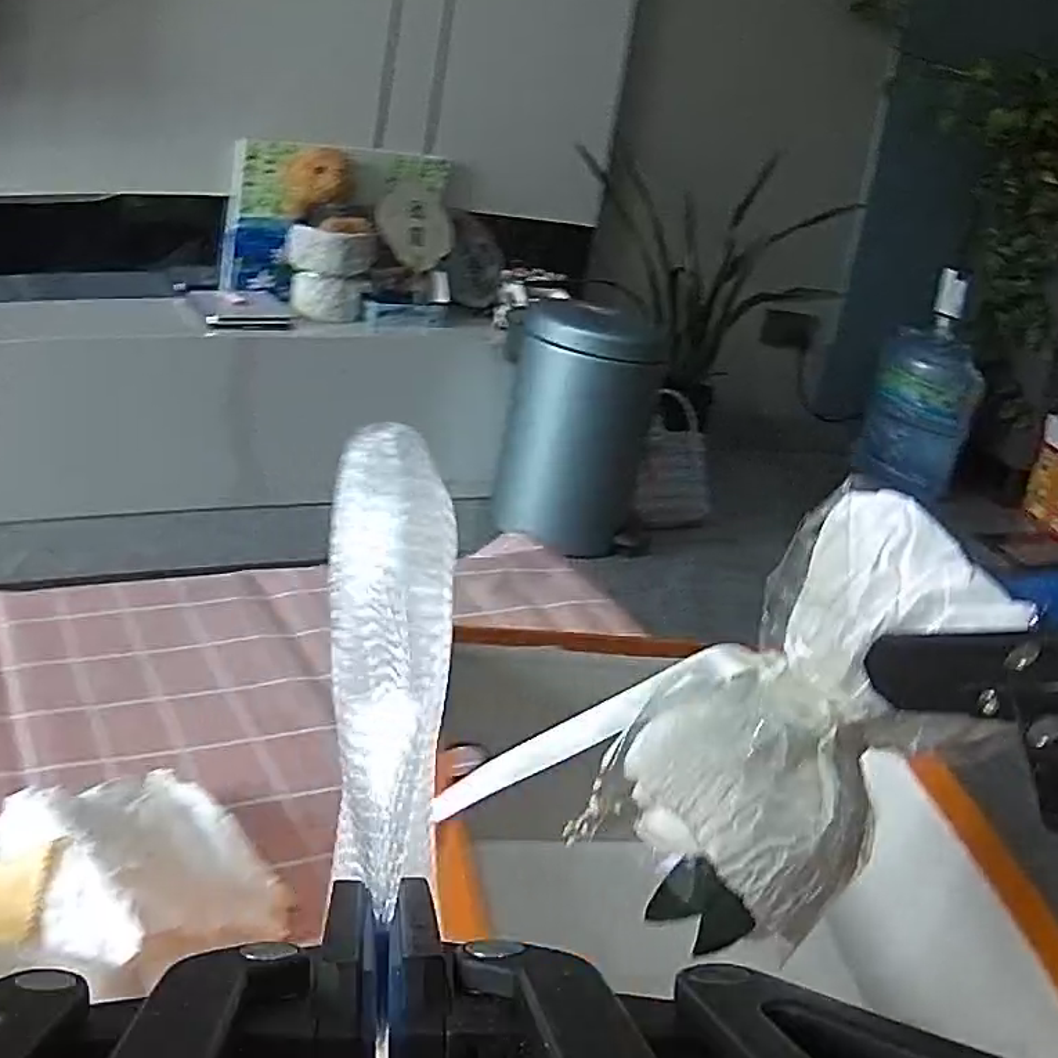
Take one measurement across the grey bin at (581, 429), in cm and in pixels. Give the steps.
Actual span ≈ 23.6 cm
Edge pixels: (506, 420), (645, 436)
Span in the image = √((645 - 506)² + (436 - 420)²) = 140 px
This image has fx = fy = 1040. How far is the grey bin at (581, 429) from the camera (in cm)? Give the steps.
Distance = focal length · actual span / span in the image = 1040 · 23.6 / 140 = 175.3 cm
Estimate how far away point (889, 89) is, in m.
1.990
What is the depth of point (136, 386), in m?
1.553
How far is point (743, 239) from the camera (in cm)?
206.9
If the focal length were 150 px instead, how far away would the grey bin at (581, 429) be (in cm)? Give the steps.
Distance = focal length · actual span / span in the image = 150 · 23.6 / 140 = 25.3 cm
